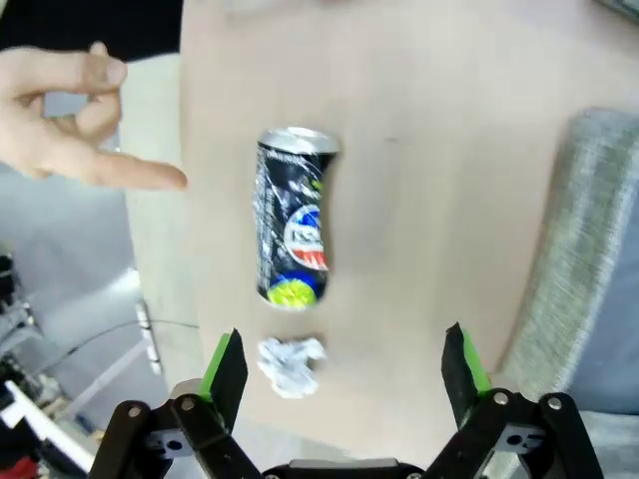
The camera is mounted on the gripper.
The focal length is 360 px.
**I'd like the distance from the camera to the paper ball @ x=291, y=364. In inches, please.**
About 11.4 inches from the camera.

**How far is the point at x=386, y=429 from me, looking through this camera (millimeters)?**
It's roughly 320 millimeters from the lens.

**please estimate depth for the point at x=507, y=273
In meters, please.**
0.229 meters from the camera.

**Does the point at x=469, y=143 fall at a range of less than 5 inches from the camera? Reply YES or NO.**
NO

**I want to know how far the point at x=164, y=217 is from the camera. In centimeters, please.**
I'd say 146.1 centimeters.

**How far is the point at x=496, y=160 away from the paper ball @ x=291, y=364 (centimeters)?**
They're about 22.1 centimeters apart.

